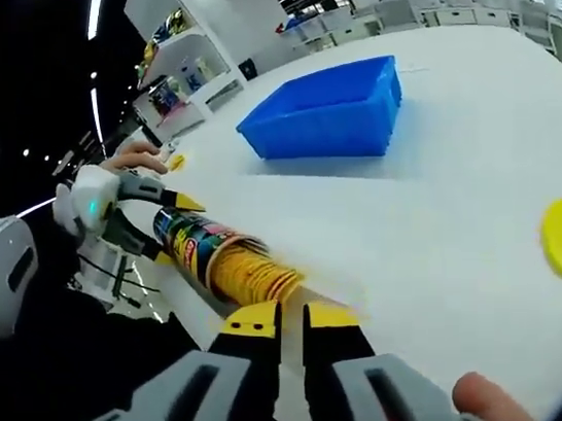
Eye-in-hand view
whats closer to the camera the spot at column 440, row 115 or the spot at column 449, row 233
The spot at column 449, row 233.
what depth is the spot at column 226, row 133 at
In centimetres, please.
62.3 centimetres.
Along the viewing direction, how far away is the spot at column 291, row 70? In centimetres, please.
84.8 centimetres.
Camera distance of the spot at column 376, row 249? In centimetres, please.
16.8 centimetres.
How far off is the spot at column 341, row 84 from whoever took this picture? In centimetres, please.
31.9 centimetres.
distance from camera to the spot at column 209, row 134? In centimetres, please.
75.2 centimetres.
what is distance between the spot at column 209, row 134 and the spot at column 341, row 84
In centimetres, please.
57.6 centimetres.
